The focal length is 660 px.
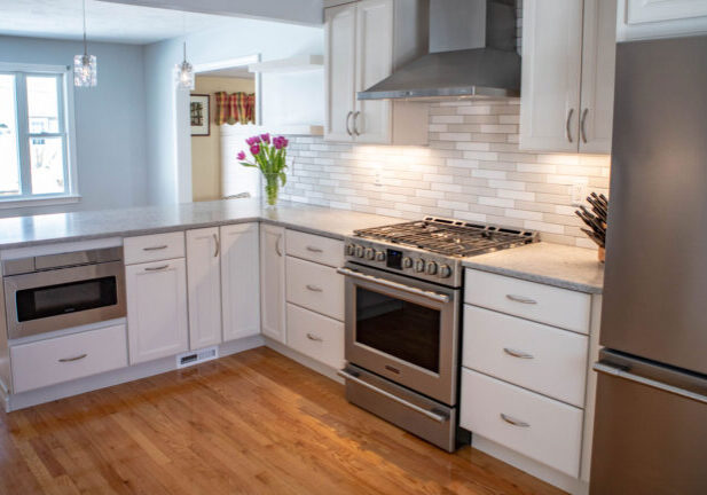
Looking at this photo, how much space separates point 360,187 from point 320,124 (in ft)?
1.68

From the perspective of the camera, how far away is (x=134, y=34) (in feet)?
21.9

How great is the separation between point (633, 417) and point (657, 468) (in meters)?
0.18

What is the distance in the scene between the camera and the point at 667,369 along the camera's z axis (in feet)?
7.22

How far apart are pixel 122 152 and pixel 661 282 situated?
6.64 m

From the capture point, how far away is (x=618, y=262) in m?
2.28

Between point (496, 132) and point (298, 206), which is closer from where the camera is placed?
point (496, 132)

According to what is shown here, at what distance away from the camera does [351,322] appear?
3.56 meters

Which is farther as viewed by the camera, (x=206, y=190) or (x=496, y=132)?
(x=206, y=190)

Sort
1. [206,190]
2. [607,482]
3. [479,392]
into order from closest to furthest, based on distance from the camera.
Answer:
[607,482] → [479,392] → [206,190]

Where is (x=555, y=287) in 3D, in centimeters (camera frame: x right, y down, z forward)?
(80, 16, 261)

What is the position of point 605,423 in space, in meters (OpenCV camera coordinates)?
(0.92, 0.64, 2.40)

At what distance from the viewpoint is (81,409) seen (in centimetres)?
357

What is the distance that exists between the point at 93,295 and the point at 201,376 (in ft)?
2.69

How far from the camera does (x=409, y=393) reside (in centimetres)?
323

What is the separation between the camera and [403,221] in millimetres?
4090

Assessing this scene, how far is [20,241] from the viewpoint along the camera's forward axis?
11.0ft

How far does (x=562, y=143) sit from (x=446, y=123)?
1032 millimetres

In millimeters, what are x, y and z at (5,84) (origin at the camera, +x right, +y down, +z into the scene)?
(-3680, -1725, 6941)

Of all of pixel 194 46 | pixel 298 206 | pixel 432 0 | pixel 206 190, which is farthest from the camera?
pixel 206 190

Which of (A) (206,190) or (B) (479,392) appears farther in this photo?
(A) (206,190)

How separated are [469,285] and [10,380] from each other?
2404 millimetres

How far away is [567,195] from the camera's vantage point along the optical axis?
3229 mm
